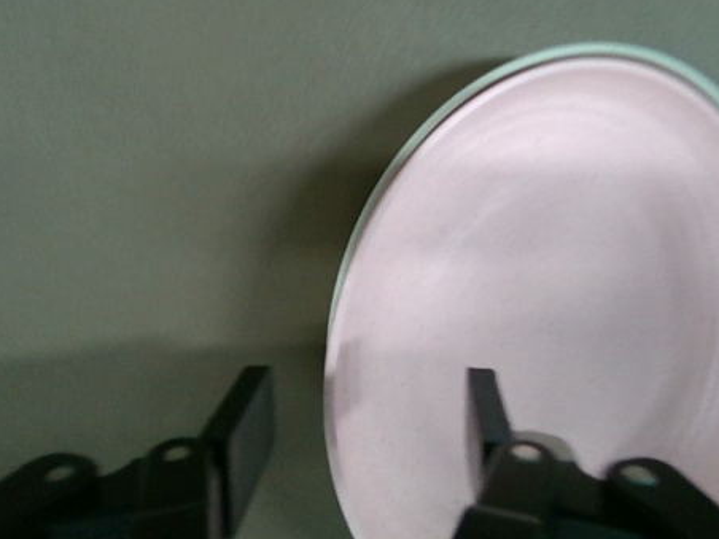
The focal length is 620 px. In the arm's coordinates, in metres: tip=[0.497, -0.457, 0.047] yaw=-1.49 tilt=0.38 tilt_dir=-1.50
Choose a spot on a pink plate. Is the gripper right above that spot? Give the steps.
Pink plate: at (576, 232)
Going straight down, the gripper lands at: (346, 395)
Offset right in the image ≈ 0.091 m
Offset up in the image ≈ 0.041 m
Image right, in the arm's axes = (cos(yaw), sin(yaw)) = (cos(-1.49), sin(-1.49)) = (0.081, -0.997)
Image up, in the arm's axes = (-sin(yaw), cos(yaw)) = (0.997, 0.081)
Move = offset right · image right + offset up · image up = 0.091 · (0.081, -0.997) + 0.041 · (0.997, 0.081) = (0.048, -0.087) m
Target = tip + move = (0.497, -0.457) + (0.048, -0.087) = (0.545, -0.544) m
Length of the move = √(0.048² + (-0.087)²) = 0.099 m
Lined up (within 0.02 m)? 0.099 ≥ 0.02, so no
